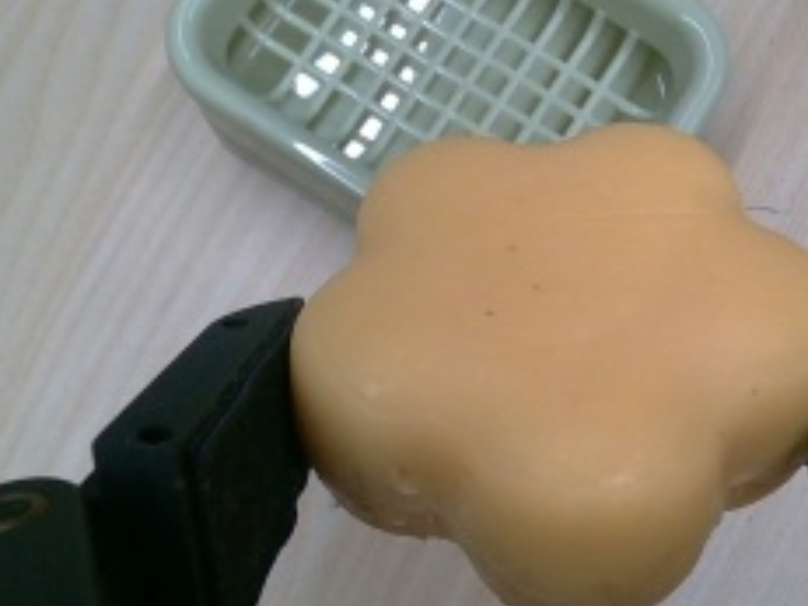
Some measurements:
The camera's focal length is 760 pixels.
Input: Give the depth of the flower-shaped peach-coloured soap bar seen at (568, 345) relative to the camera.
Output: roughly 7.9 cm
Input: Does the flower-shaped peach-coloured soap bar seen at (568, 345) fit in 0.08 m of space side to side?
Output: yes
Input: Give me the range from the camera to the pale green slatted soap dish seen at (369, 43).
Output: roughly 19.8 cm
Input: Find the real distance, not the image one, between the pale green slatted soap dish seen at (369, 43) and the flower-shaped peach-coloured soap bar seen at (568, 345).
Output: roughly 15.0 cm
